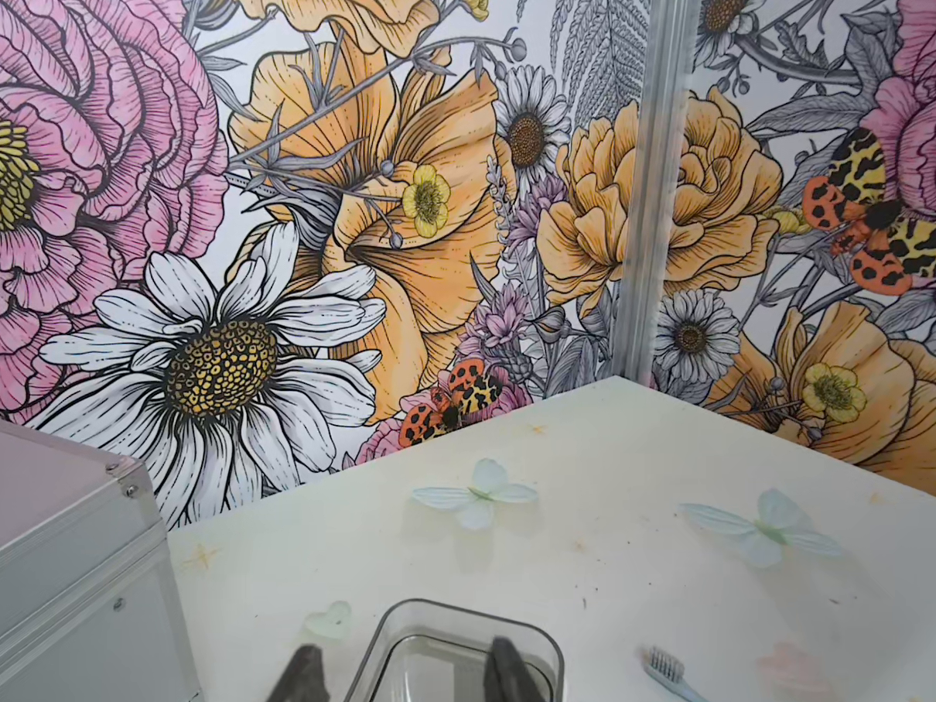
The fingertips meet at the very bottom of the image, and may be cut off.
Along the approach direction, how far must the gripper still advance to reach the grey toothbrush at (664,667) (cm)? 14.8 centimetres.
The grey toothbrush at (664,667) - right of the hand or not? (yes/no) Yes.
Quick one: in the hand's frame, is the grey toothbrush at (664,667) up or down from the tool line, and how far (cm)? Down 20.4 centimetres.
